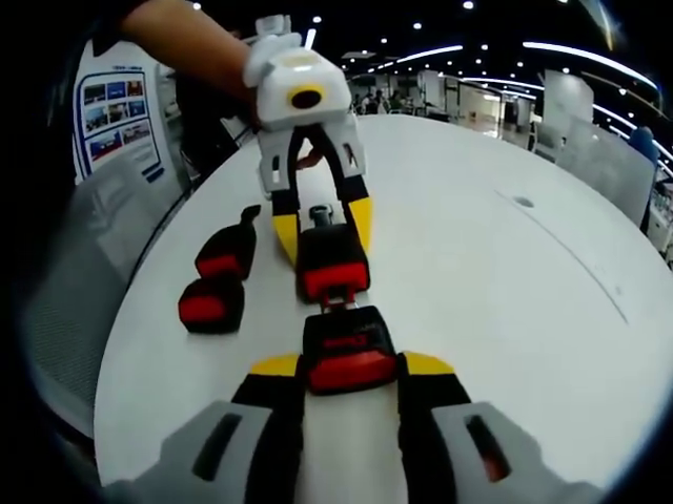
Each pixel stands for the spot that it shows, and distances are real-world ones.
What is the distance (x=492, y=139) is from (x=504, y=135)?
5127 millimetres

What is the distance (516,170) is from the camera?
0.387m

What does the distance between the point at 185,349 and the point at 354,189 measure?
0.195 m

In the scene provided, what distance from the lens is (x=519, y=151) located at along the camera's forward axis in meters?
0.569

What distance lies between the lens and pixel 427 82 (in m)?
4.293

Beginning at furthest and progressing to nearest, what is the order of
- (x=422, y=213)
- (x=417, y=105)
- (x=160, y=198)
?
(x=417, y=105) → (x=160, y=198) → (x=422, y=213)

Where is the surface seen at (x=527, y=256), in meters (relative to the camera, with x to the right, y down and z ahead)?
(0.192, -0.001, 0.175)

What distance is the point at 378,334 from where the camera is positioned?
0.365ft

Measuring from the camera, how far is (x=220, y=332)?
0.143 m

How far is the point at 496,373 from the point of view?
3.98 inches

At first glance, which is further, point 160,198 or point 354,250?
point 160,198

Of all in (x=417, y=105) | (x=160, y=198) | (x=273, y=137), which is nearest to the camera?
(x=273, y=137)

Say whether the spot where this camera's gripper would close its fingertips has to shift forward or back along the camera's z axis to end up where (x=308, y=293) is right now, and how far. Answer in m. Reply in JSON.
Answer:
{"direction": "forward", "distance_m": 0.025}

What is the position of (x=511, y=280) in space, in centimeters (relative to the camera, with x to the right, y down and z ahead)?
(14.8, 2.1, 15.5)

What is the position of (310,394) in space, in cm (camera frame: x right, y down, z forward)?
(-2.0, 7.9, 11.0)

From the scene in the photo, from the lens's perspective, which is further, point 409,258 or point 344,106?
point 409,258

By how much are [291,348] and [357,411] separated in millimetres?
59

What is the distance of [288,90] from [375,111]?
220.95 inches

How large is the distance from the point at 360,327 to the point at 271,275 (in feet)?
0.347

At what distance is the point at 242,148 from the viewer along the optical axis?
840 mm

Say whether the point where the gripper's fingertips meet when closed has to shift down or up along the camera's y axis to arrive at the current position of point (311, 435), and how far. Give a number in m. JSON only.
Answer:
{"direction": "down", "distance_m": 0.034}

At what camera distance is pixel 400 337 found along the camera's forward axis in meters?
0.134

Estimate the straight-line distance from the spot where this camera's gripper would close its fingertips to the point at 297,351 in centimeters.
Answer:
3.6

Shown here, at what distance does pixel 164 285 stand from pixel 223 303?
135 mm

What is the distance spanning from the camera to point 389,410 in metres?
0.099

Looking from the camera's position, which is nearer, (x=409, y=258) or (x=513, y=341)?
(x=513, y=341)

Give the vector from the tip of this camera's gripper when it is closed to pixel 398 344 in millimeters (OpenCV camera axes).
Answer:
(30, -6, 5)
